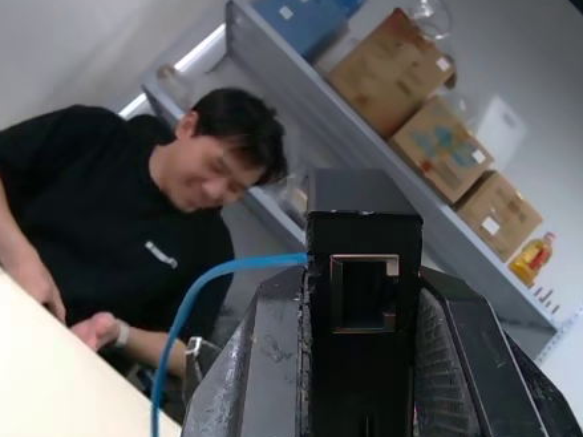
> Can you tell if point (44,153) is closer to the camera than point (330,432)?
Nope
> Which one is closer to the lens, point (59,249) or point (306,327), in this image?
point (306,327)
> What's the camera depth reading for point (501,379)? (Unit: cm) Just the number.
6.5
